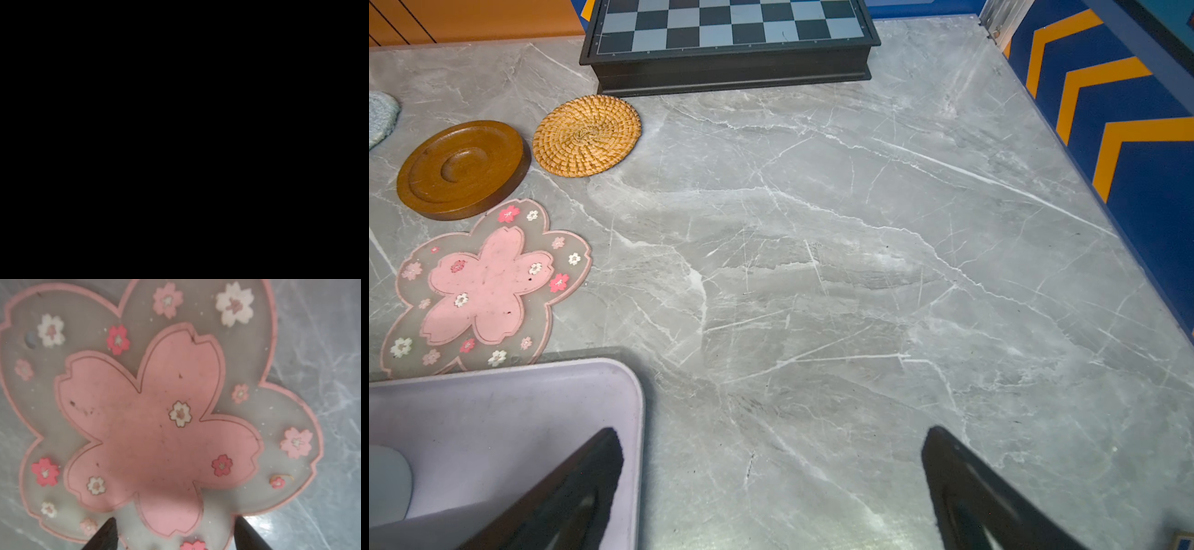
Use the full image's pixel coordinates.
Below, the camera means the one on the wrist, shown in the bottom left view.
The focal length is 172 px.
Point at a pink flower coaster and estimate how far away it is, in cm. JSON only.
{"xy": [149, 427], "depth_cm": 8.1}
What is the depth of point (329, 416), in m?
0.08
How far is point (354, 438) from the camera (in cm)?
8.3
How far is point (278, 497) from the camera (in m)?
0.09
